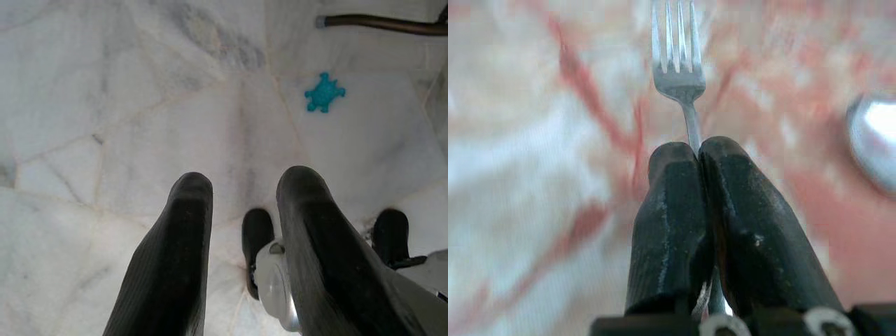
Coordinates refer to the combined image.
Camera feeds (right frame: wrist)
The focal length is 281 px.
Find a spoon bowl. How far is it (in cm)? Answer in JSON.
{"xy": [875, 140], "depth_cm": 12.5}
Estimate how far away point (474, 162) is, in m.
0.15
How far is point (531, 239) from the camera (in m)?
0.12
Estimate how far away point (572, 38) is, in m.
0.24
